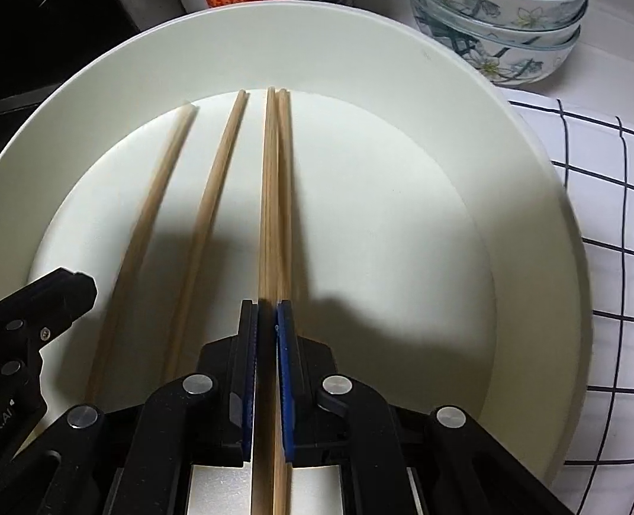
Input: What's the camera depth reading for the point at x=301, y=169?
A) 25.2 centimetres
B) 12.5 centimetres
C) 17.7 centimetres
Output: C) 17.7 centimetres
Input: Answer this for the image: the point at x=238, y=432 closer to the camera than the point at x=199, y=509?
A) Yes
B) No
Output: A) Yes
Input: What distance separates the point at x=316, y=27 from the camera?
A) 26.5 centimetres
B) 15.1 centimetres
C) 4.9 centimetres
D) 8.6 centimetres
Output: B) 15.1 centimetres
Input: From the point at x=301, y=169, how far is the point at x=245, y=291?
A) 6.6 centimetres
B) 9.3 centimetres
Output: A) 6.6 centimetres
Input: Taking the point at x=349, y=387 as the reference, how far behind it is the point at x=525, y=229 in depth?
A) 3.6 centimetres
B) 6.8 centimetres
Output: A) 3.6 centimetres
Input: How far is the point at x=245, y=291 from me, looking through this camera?
A) 72.2 centimetres
B) 16.0 centimetres
C) 34.0 centimetres
D) 7.6 centimetres
Output: B) 16.0 centimetres
Input: If you measured straight from the point at x=316, y=27 to the point at x=349, y=387 with a ruler, what would you get?
A) 28.8 centimetres
B) 8.5 centimetres
C) 15.7 centimetres
Output: C) 15.7 centimetres
